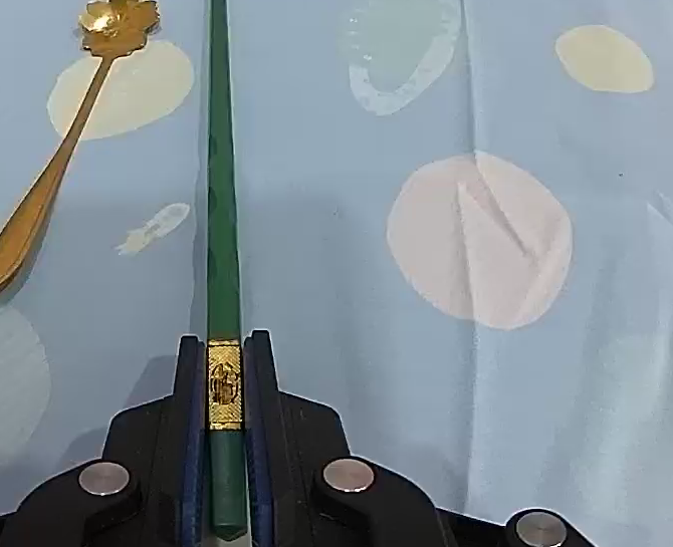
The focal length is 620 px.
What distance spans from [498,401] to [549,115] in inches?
3.41

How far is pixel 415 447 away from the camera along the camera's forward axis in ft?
0.393

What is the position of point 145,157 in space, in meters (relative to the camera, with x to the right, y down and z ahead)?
(-0.051, -0.031, 0.160)

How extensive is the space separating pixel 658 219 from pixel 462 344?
0.066 metres

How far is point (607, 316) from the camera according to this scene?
0.134 metres

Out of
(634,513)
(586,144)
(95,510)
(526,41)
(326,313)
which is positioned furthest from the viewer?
(526,41)

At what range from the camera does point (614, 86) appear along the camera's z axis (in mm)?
175

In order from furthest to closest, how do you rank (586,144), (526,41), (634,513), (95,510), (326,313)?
1. (526,41)
2. (586,144)
3. (326,313)
4. (634,513)
5. (95,510)

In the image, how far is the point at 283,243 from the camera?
0.145 metres

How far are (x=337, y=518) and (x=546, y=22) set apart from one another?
6.94 inches

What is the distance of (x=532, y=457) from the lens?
0.118 m

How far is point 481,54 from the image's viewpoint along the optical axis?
0.182 m

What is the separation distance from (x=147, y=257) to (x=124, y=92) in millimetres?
63

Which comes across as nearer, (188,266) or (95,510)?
(95,510)

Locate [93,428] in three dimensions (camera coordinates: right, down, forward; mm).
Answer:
(-49, 33, 120)

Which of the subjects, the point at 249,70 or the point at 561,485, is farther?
the point at 249,70

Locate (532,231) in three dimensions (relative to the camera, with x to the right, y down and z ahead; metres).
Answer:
(0.048, -0.009, 0.147)

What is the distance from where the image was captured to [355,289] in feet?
0.455

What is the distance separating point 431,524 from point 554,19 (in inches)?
6.99

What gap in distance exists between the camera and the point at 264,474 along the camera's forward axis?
3.37 inches

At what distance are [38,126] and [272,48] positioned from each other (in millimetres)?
76

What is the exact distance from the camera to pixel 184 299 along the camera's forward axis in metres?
0.137

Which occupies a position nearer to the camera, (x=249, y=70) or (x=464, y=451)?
(x=464, y=451)
